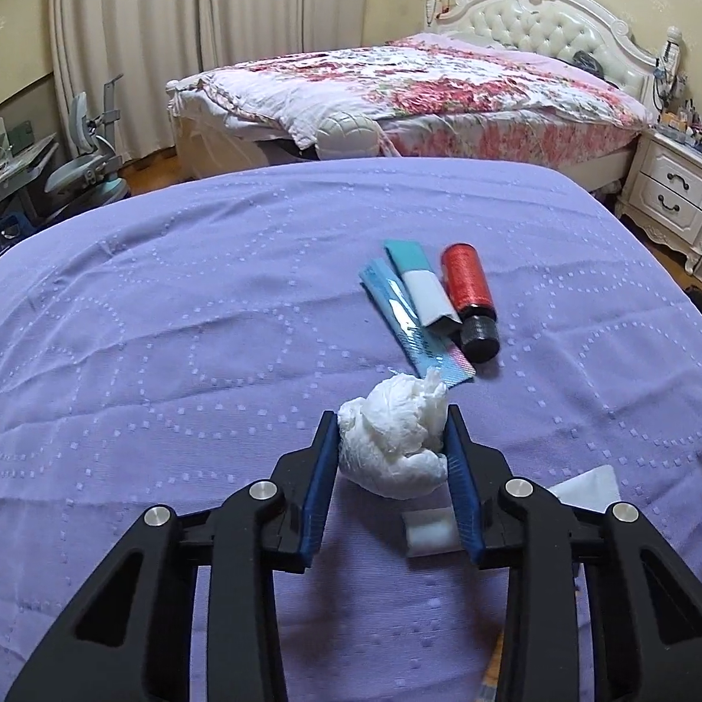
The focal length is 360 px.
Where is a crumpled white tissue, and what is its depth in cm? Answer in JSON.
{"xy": [394, 443], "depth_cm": 9.7}
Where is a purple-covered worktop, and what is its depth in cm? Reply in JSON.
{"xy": [149, 318], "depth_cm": 18.7}
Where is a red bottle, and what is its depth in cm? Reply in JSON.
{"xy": [471, 301], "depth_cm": 17.7}
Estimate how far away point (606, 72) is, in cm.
138.4
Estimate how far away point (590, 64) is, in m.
1.379
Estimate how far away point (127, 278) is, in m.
0.213
